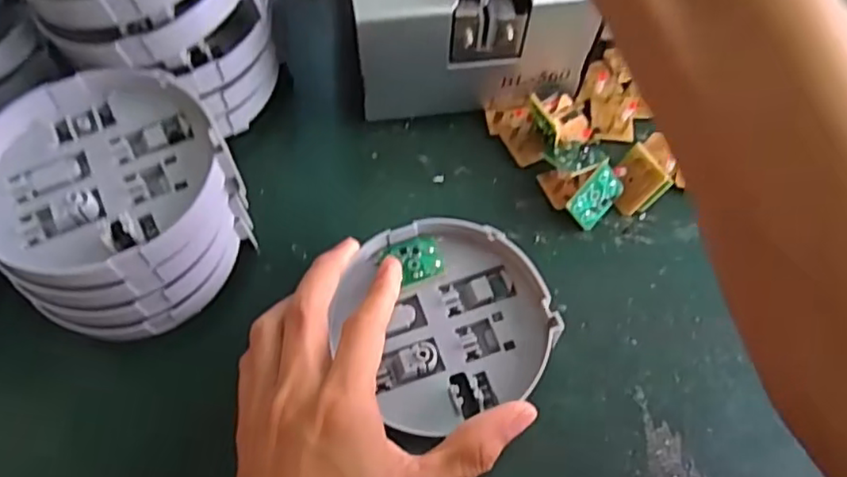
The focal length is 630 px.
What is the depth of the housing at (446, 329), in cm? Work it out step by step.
Opposite edges: (330, 347), (527, 255)
Actual span ≈ 10.4 cm
Span in the image = √((527 − 330)² + (347 − 255)²) = 217 px
Distance = focal length × actual span / span in the image = 630 × 10.4 / 217 = 30.2 cm
